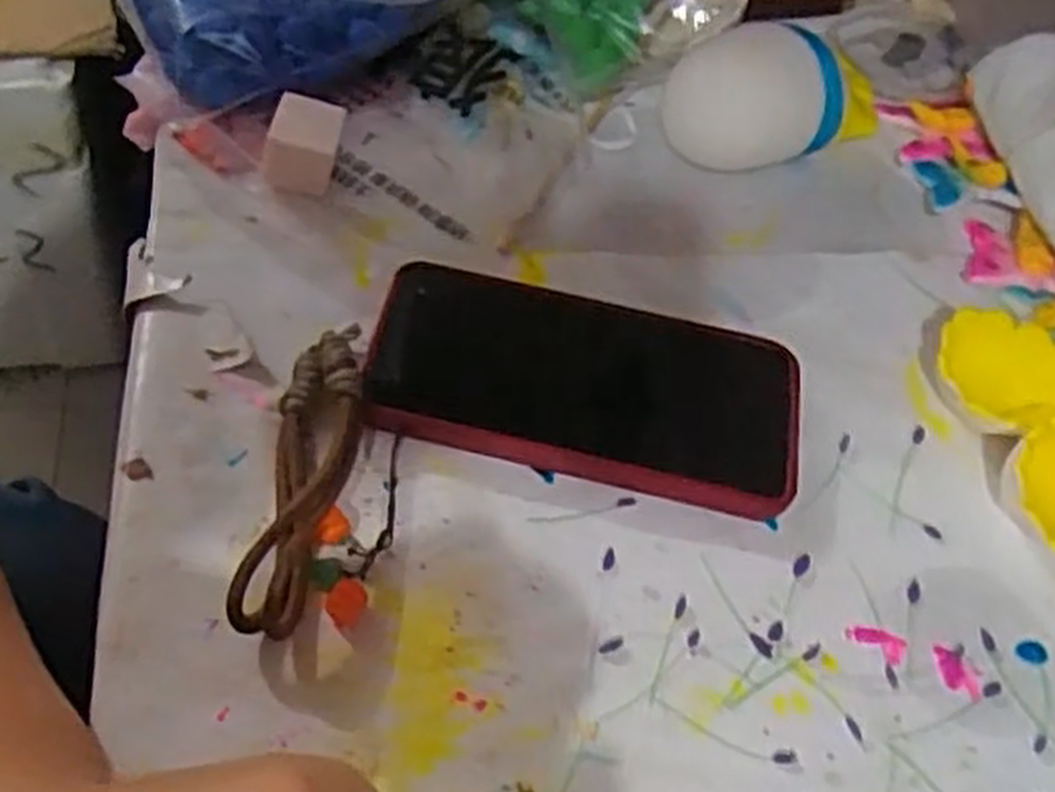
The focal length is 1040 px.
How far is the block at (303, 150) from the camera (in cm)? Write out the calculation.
Edge pixels: (312, 97), (290, 194)
Physical size ≈ 4.5 cm
Apparent size = √((312 - 290)² + (194 - 97)²) = 99 px
Depth = focal length × physical size / apparent size = 1040 × 4.5 / 99 = 47.3 cm
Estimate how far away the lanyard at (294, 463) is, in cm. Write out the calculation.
Edge pixels: (354, 324), (269, 637)
Physical size ≈ 11.6 cm
Apparent size = √((354 - 269)² + (637 - 324)²) = 324 px
Depth = focal length × physical size / apparent size = 1040 × 11.6 / 324 = 37.2 cm
